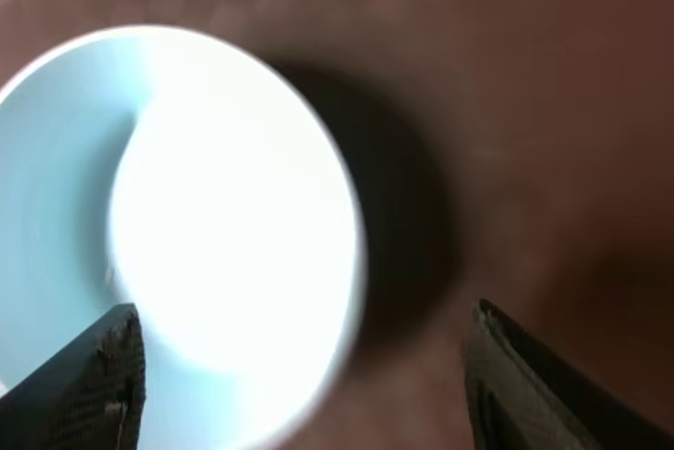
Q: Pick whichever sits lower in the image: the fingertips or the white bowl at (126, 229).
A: The fingertips.
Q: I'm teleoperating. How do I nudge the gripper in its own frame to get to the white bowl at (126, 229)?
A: Left: 6.3 centimetres, down: 2.9 centimetres and forward: 8.2 centimetres.
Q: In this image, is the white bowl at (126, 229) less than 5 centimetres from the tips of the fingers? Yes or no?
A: No.
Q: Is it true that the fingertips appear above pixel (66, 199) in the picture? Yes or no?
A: No.
